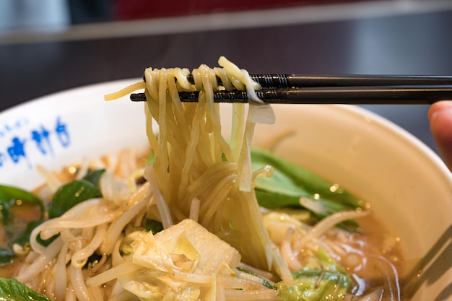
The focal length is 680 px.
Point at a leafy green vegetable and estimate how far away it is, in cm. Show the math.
Location: (297, 186)
Edge pixels: (253, 166), (361, 206)
Size in pixels = sqrt((361 - 253)^2 + (206 - 166)^2) = 115 px
True size ≈ 5.2 cm
Depth = focal length * true size / size in pixels = 680 * 5.2 / 115 = 30.7 cm
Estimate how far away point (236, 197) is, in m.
0.251
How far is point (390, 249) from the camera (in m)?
0.280
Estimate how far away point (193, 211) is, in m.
0.249
